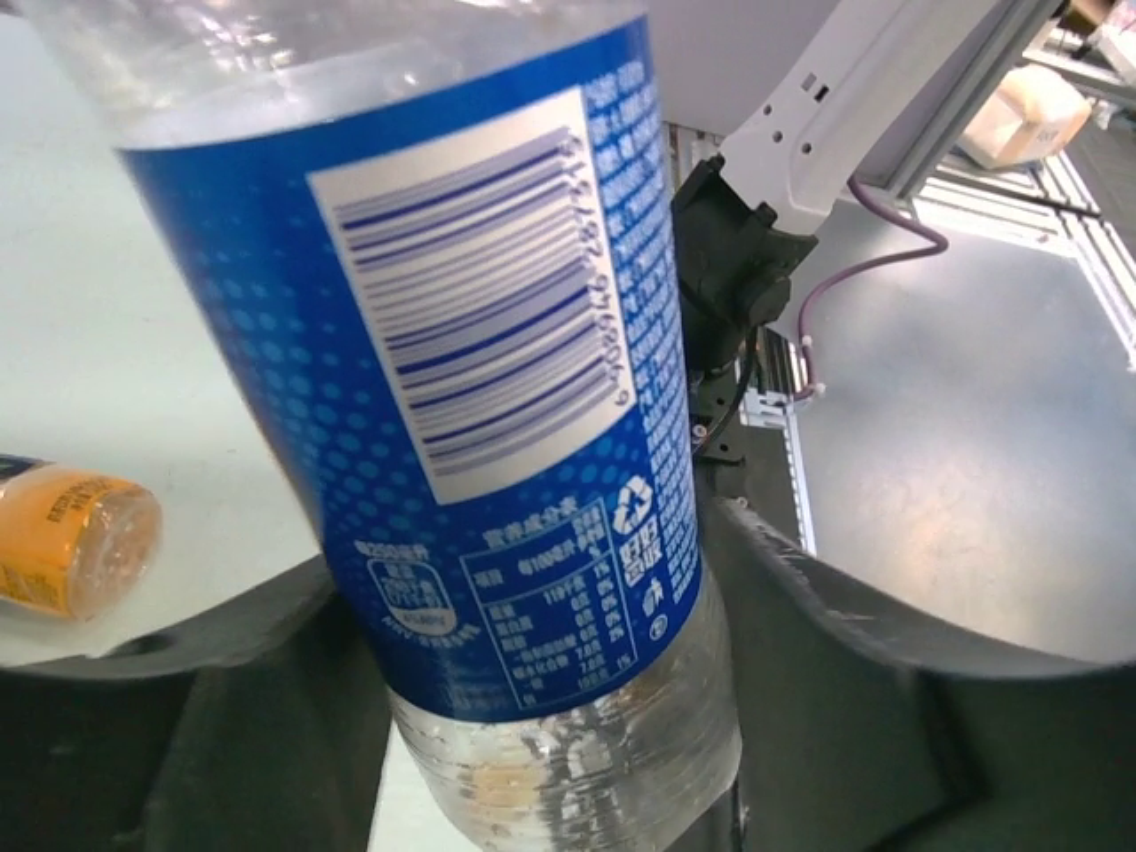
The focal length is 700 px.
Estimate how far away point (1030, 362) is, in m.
0.626
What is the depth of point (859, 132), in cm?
36.1
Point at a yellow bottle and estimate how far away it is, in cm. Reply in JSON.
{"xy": [80, 531], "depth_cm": 30.6}
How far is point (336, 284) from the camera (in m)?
0.060
